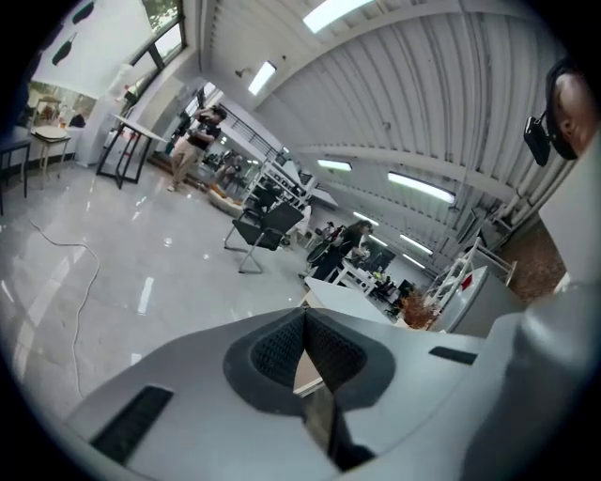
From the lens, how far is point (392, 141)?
1942mm

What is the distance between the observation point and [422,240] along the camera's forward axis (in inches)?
158.73

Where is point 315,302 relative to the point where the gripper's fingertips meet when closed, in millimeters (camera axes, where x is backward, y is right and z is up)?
(-452, 42, -212)

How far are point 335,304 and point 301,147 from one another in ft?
16.23

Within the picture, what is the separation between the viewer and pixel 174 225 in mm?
1374

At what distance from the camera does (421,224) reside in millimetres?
3494

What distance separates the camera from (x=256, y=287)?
5.106 ft

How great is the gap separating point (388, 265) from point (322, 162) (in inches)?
175.89

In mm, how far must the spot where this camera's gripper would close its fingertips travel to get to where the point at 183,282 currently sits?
1295

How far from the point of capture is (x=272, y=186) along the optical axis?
14.812ft

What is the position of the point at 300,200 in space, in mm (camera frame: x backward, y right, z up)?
(-5086, -112, 1399)

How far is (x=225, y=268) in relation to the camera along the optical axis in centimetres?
147.5

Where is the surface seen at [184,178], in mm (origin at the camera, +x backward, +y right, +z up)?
(-2833, -3014, 1522)

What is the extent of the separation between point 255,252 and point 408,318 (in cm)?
229.5

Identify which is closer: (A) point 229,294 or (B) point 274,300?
(A) point 229,294

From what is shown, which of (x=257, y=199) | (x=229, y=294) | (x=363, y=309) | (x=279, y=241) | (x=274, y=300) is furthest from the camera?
(x=257, y=199)

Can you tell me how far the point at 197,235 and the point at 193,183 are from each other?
248.2 centimetres

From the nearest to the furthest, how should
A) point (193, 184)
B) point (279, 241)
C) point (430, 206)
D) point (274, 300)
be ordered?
point (274, 300), point (279, 241), point (430, 206), point (193, 184)

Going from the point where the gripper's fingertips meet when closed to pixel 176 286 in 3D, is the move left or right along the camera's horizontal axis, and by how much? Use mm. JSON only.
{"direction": "left", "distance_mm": 973}

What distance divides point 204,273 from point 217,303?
0.35 metres

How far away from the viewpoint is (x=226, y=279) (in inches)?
52.49

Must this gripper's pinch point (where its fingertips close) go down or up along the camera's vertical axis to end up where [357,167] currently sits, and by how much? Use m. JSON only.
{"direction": "up", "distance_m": 1.970}

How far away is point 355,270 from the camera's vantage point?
79.65 inches

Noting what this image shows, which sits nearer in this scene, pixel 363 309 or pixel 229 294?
pixel 363 309

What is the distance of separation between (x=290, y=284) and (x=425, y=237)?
4.68m

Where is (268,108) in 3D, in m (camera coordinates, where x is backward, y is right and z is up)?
(-2.908, -0.923, 3.443)

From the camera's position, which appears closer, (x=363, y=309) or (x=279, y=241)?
(x=363, y=309)
